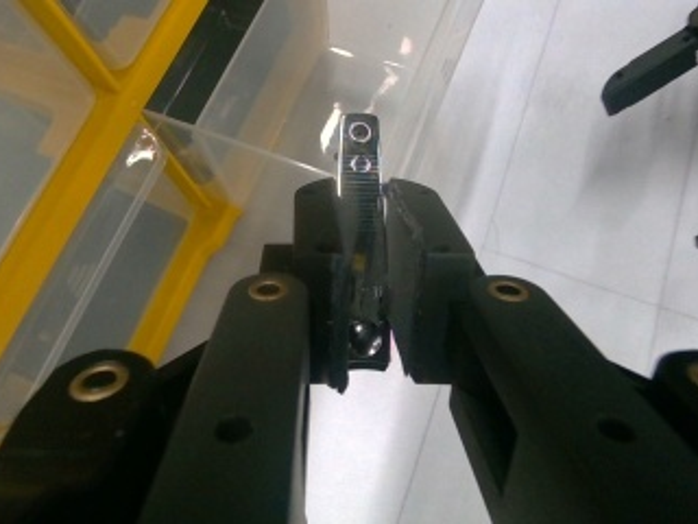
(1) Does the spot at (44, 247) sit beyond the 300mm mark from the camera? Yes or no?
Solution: No.
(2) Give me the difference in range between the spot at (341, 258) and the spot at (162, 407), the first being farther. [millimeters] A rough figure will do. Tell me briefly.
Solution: Just about 20mm.
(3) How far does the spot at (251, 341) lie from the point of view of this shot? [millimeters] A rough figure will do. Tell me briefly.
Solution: The spot at (251, 341) sits about 68mm away.
